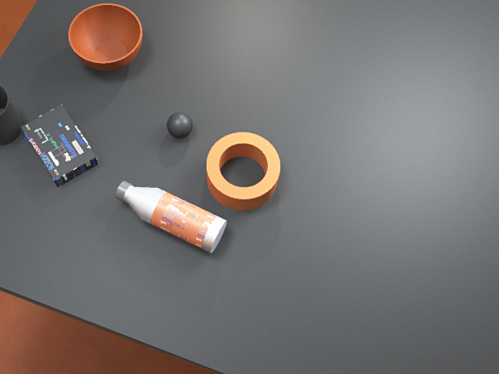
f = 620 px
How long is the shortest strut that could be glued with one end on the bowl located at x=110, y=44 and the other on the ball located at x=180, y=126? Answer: Approx. 0.118 metres.
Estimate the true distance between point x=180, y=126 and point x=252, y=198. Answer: Approx. 0.169 metres.
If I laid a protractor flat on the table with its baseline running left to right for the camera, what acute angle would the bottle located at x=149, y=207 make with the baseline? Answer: Approx. 26 degrees.
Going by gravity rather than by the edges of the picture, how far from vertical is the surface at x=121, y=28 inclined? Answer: Approx. 35 degrees.
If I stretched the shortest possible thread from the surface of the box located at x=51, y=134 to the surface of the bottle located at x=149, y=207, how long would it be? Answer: Approx. 0.064 metres.
